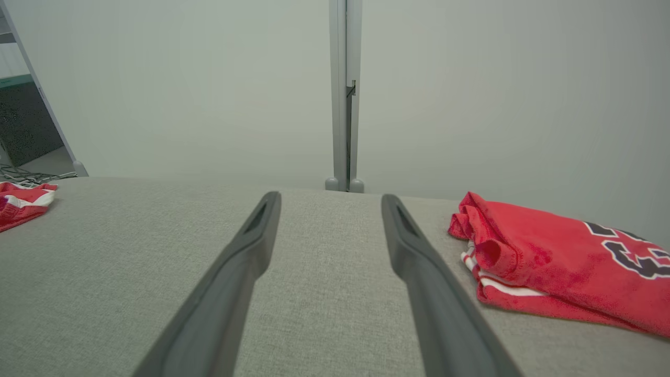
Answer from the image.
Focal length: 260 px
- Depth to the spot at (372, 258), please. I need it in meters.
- 0.28 m
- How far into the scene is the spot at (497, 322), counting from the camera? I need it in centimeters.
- 21 cm
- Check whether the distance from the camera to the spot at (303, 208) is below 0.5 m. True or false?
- true
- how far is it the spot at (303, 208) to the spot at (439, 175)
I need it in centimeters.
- 43 cm
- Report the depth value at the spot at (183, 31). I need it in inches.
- 24 in
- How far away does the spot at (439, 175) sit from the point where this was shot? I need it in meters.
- 0.66 m
